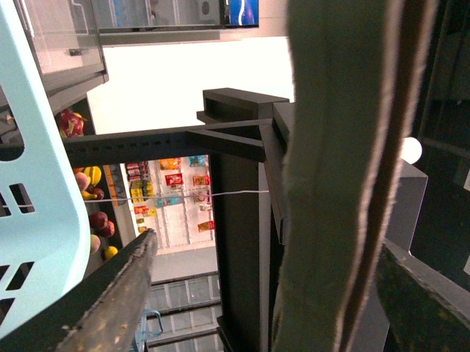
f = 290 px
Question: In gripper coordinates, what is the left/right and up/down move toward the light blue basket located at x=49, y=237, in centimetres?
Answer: left: 15.1; down: 8.2

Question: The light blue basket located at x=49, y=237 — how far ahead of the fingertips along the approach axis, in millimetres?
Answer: 94

